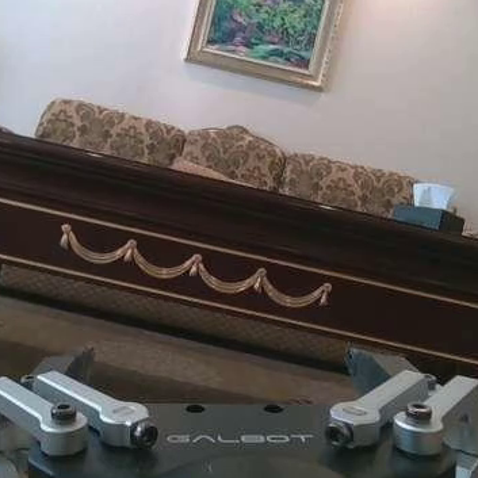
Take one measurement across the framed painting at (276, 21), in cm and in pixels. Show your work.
Real span: about 81.7 cm
Edges: (197, 3), (336, 35)
Span in pixels = sqrt((336 - 197)^2 + (35 - 3)^2) = 143 px
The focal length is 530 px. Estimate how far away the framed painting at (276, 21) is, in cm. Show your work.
Depth = focal length * real span / span in pixels = 530 * 81.7 / 143 = 302.8 cm
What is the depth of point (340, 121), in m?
3.046
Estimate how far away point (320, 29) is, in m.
3.035
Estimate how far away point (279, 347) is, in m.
2.118
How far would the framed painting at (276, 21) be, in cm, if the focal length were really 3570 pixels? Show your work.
Depth = focal length * real span / span in pixels = 3570 * 81.7 / 143 = 2039.6 cm
